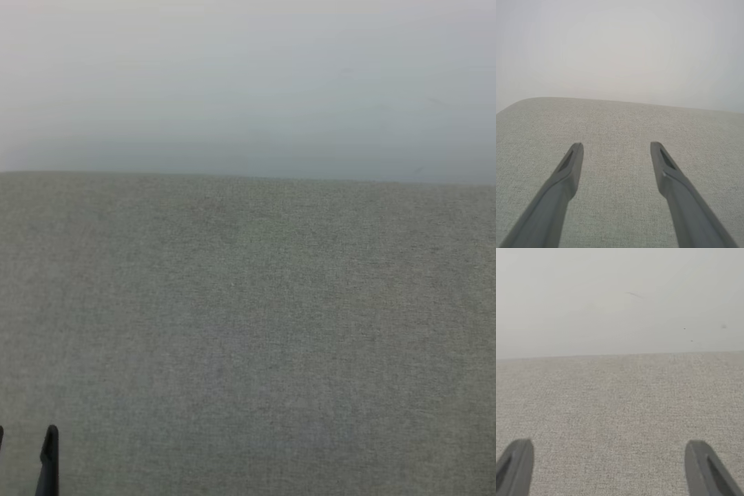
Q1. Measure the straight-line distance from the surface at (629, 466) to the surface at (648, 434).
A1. 41 mm.

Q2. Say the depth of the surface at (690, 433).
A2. 327 mm.

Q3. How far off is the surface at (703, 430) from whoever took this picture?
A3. 330 mm.

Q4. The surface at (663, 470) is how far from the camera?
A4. 293 mm.

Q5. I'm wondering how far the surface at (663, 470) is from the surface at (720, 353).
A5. 209 mm.

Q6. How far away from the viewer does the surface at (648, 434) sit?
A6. 329 mm.

